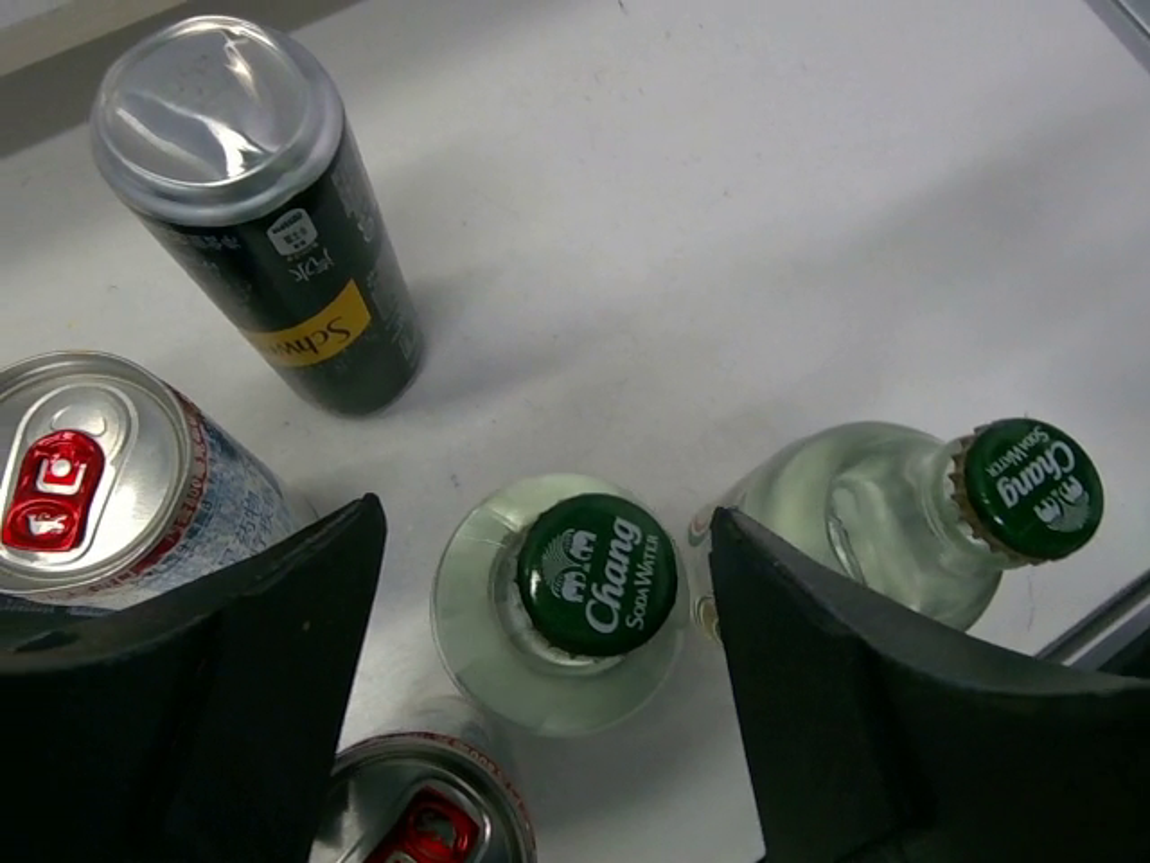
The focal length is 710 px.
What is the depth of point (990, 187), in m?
0.365
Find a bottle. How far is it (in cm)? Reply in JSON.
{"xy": [593, 576], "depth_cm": 11.3}
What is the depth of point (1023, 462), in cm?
12.9
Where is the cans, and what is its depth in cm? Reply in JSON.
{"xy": [272, 200], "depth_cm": 15.6}
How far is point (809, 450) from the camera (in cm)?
18.6
